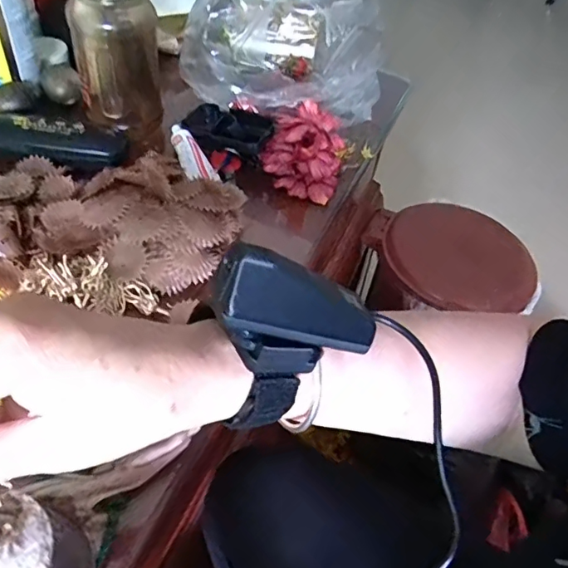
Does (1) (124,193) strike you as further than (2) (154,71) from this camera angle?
No

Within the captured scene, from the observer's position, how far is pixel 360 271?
980mm

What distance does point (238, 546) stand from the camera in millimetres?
437

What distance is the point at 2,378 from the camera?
0.604ft

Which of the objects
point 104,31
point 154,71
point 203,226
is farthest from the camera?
point 154,71

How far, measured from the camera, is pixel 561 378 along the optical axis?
27.1 cm

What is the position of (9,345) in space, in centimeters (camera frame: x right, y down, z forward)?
(-9.5, 2.2, 18.1)

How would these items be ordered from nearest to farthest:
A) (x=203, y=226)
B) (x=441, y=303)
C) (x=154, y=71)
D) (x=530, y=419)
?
1. (x=530, y=419)
2. (x=203, y=226)
3. (x=154, y=71)
4. (x=441, y=303)

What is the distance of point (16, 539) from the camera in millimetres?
264

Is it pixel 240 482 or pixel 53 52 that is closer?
pixel 240 482

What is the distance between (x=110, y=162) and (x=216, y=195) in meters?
0.129

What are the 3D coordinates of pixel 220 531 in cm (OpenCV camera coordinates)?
(-5.5, 21.2, 44.7)

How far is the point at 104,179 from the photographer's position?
51.3cm

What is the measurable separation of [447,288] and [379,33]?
0.380m

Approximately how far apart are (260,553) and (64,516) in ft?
0.562

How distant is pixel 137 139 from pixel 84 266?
24.9cm

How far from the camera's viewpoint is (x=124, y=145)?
565 mm

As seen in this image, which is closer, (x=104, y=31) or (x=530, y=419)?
(x=530, y=419)

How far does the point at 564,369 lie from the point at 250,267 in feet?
0.595

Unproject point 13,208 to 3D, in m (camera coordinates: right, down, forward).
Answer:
(-0.247, -0.069, 0.475)

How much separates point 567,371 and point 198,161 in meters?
0.442

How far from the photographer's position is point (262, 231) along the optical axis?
2.404 ft

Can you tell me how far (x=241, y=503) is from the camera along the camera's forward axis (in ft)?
1.421
